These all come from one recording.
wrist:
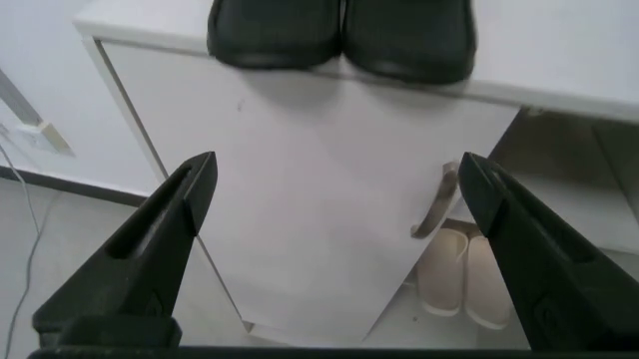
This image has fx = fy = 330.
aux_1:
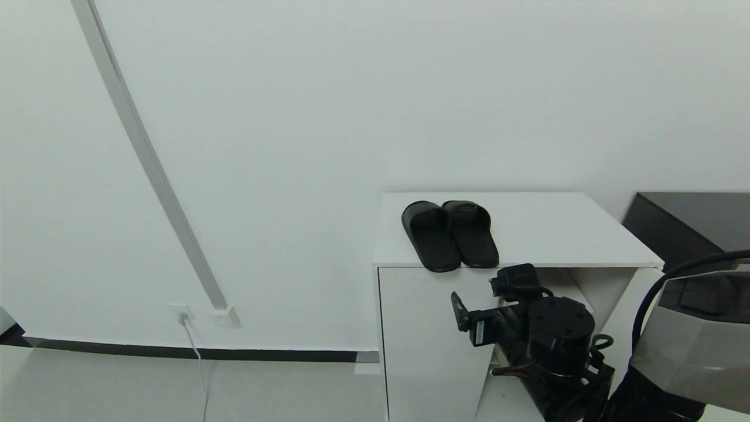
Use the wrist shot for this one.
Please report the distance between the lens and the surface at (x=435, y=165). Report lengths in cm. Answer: about 26.5 cm
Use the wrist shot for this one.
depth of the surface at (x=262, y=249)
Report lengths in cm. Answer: about 44.4 cm
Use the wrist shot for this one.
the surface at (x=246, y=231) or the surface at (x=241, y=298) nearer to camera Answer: the surface at (x=246, y=231)
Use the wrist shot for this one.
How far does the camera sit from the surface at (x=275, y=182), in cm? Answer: about 32.0 cm
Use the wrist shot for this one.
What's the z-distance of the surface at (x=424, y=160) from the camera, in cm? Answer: about 26.2 cm
